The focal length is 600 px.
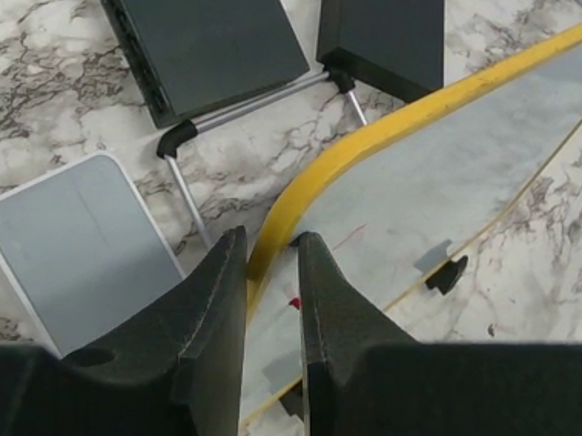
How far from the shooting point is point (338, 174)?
13.4cm

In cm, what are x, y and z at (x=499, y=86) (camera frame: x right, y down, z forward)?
(6.3, -4.0, 17.7)

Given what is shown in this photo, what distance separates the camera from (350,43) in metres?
0.386

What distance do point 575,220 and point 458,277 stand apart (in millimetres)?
206

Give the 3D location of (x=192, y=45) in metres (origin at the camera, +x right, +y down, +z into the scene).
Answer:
(-0.053, -0.094, 0.321)

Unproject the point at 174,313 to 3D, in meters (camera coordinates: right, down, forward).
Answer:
(-0.018, 0.015, 0.094)

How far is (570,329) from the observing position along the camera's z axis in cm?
51.2

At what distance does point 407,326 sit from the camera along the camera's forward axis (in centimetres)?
40.5

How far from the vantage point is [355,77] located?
16.30 inches

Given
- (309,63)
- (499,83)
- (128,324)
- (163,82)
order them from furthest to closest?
(309,63) → (163,82) → (499,83) → (128,324)

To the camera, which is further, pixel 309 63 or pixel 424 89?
pixel 424 89

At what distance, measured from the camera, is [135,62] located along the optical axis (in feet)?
1.033

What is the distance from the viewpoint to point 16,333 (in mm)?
271

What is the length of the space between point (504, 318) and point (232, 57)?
289 mm

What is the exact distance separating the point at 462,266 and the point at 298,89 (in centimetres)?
16.2

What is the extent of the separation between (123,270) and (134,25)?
125 millimetres

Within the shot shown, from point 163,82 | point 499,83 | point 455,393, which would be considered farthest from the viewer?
point 163,82

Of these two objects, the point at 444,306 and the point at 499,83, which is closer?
the point at 499,83

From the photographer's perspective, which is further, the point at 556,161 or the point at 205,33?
the point at 556,161

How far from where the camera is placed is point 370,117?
422 mm

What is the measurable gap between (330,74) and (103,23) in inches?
6.01

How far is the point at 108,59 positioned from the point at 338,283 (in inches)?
9.92

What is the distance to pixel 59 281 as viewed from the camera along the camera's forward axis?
266 mm
